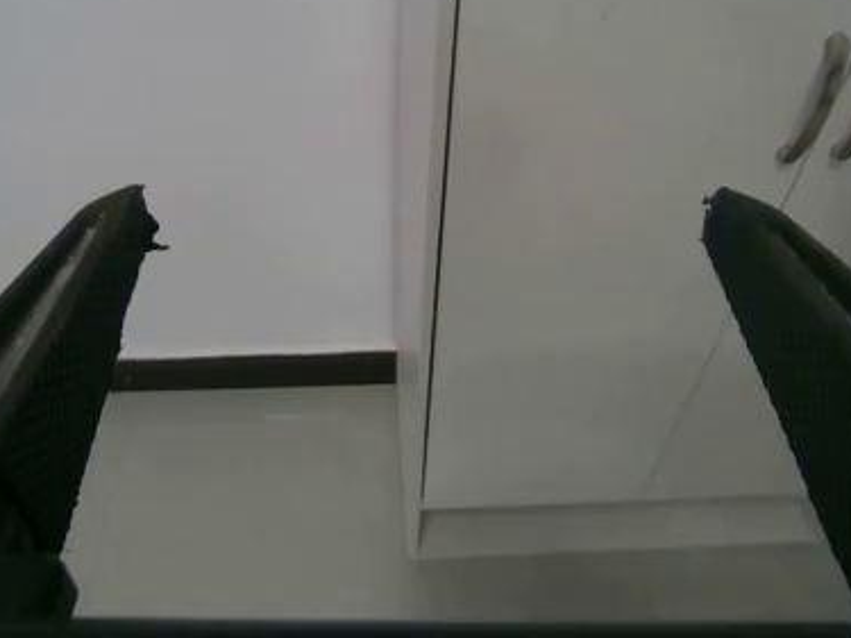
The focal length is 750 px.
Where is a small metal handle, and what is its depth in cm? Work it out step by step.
Position in the image: (836, 46)
Edges: (790, 162), (845, 35)
Size in the image = √((845 − 790)² + (162 − 35)²) = 138 px
Physical size ≈ 9.1 cm
Distance = focal length × physical size ÷ size in the image = 750 × 9.1 ÷ 138 = 49.5 cm
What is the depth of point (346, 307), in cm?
101.7
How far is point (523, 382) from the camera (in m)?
0.675
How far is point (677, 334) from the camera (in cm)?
64.0
